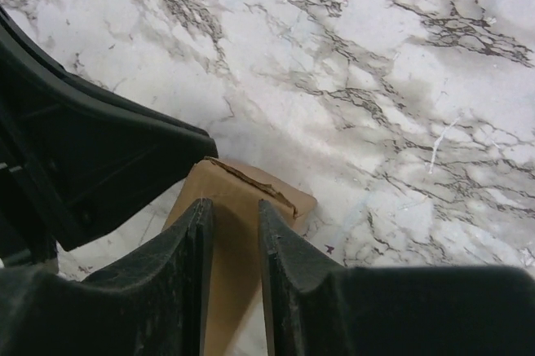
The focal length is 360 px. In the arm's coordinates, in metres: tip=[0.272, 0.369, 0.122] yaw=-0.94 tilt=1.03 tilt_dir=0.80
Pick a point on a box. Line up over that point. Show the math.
Box: pixel (231, 182)
Going straight down, the gripper lands at: (239, 207)
Error right in the picture ≈ -0.005 m
Error up in the picture ≈ 0.011 m
Picture right, in the arm's axes = (cos(yaw), sin(yaw)) = (cos(-0.94), sin(-0.94)) = (0.590, -0.808)
Picture up, in the arm's axes = (-sin(yaw), cos(yaw)) = (0.808, 0.590)
Move = error right × picture right + error up × picture up = -0.005 × (0.590, -0.808) + 0.011 × (0.808, 0.590) = (0.006, 0.011) m
Target = tip + move = (0.272, 0.369) + (0.006, 0.011) = (0.278, 0.380) m
Distance to move = √(0.006² + 0.011²) = 0.013 m
Lined up before moving (within 0.02 m)? 0.013 < 0.02, so yes
